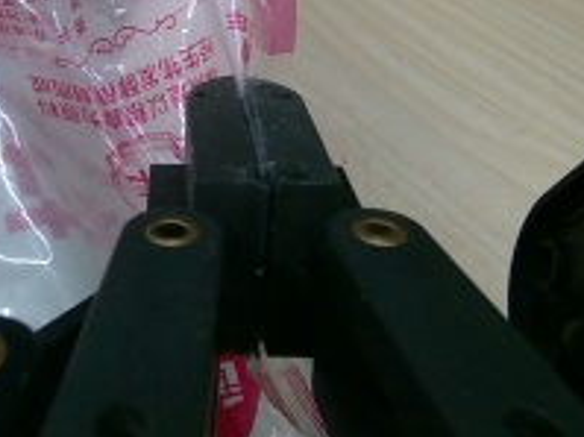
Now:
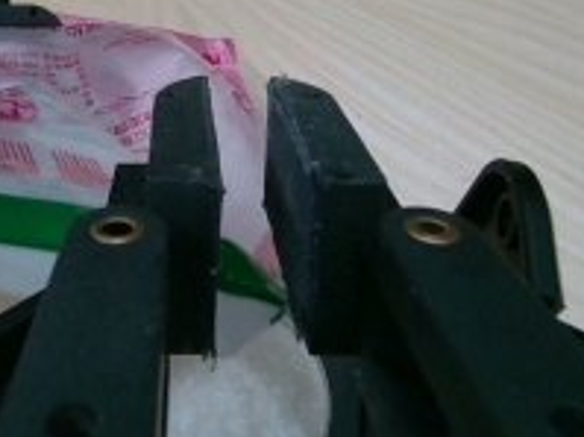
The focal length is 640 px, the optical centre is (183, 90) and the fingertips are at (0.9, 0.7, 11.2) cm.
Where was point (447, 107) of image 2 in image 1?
[499, 50]
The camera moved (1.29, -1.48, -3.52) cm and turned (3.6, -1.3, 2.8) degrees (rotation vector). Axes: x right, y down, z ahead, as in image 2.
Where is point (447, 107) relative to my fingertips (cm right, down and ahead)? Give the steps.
Match in image 1: (499, 50)
Lens distortion: small
Corrected for the turn = (499, 50) rotated by (-3.6, 1.3, -2.8) degrees = (515, 74)
Shift in x = 515 - 447 = 68 px
Pixels from centre = 515 - 183 = 332 px
Depth = (focal length * move right - pixels from centre * move ahead) / shift = (640 * 1.29 - 332 * (-3.52)) / 68 = (825.6 - (-1168.64)) / 68 = 1994.24 / 68 = 29.3 cm
Right of the camera = (x - centre x) * depth / focal length = (447 - 183) * 29.3 / 640 = 12.1 cm
Down from the camera = (y - centre y) * depth / focal length = (107 - 90) * 29.3 / 640 = 0.8 cm
Offset = (right, down, depth) - fingertips = (12.1, 0.8, 29.3) - (0.9, 0.7, 11.2) = (11.2, 0.1, 18.1) cm
Between the fingers? no
